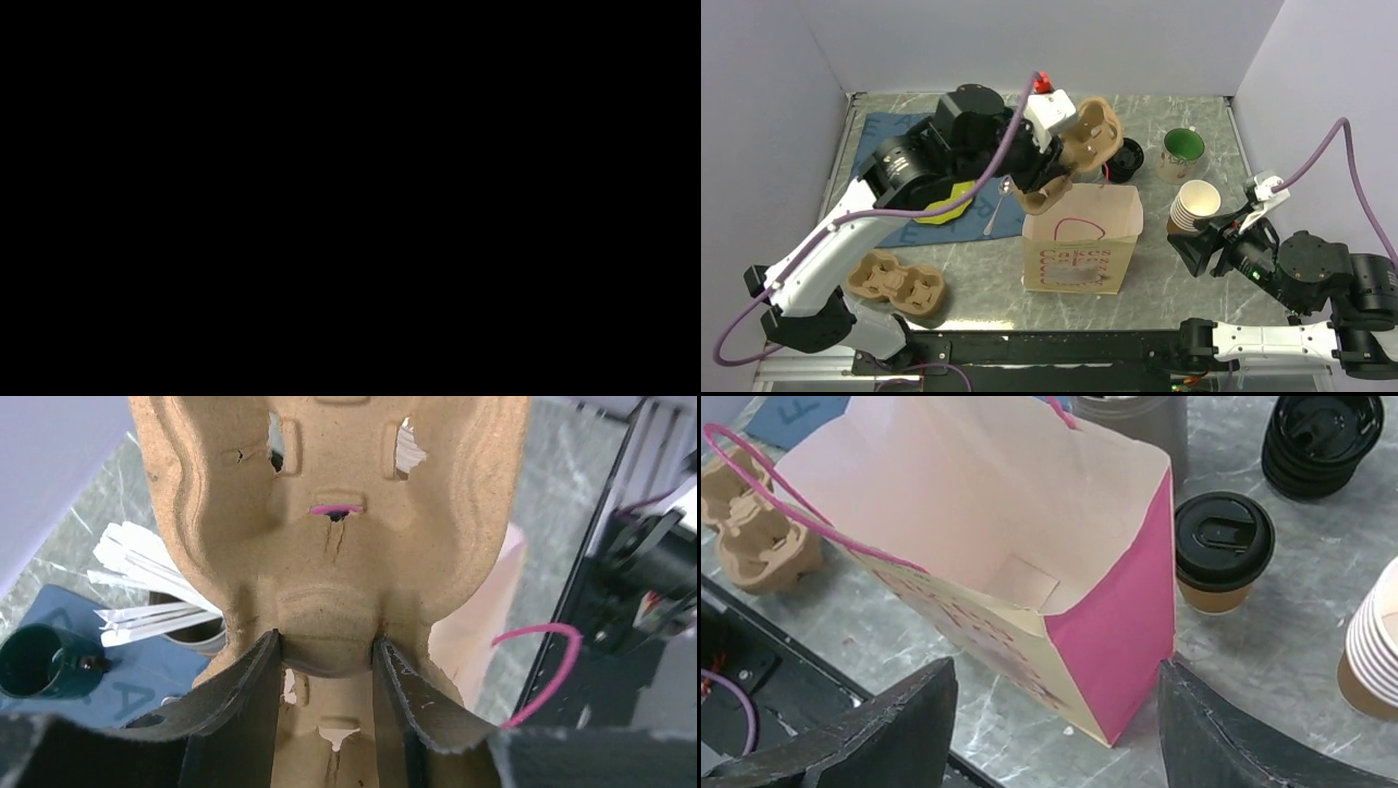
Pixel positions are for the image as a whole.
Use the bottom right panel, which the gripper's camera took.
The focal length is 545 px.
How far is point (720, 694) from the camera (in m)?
0.590
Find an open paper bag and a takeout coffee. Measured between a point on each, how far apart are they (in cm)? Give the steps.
Open paper bag: pixel (1111, 652), depth ≈ 34.0 cm
Takeout coffee: pixel (1224, 547), depth ≈ 42.6 cm
Gap across the image ≈ 12.1 cm
Depth gap = 42.6 - 34.0 = 8.6 cm
Distance = √(gap across the image² + depth gap²) = √(12.1² + 8.6²) = 14.8 cm
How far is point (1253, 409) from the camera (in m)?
0.598
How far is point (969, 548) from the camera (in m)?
0.510
